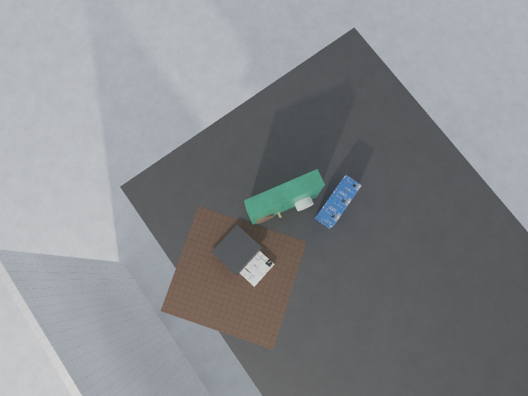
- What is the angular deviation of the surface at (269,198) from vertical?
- 90°
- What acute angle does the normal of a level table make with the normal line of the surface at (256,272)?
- 0°
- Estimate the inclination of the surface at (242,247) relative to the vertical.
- 78°
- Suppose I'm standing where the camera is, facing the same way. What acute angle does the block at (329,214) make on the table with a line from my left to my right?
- 54°
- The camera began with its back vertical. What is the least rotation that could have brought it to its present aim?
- 79°
